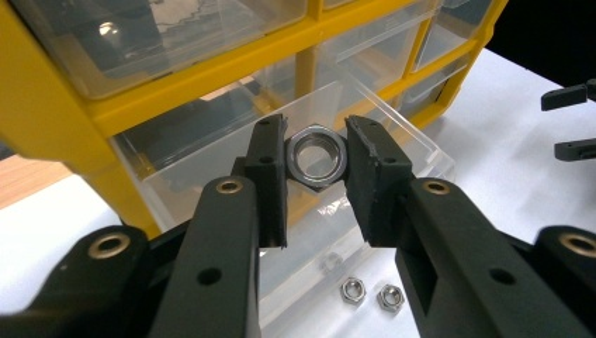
- Quick check: the nut at pixel (353, 289) wider than 0.99 cm?
= Yes.
- Depth of the nut at pixel (353, 289) from the viewer? I need it in cm. Just the number.
= 28.7
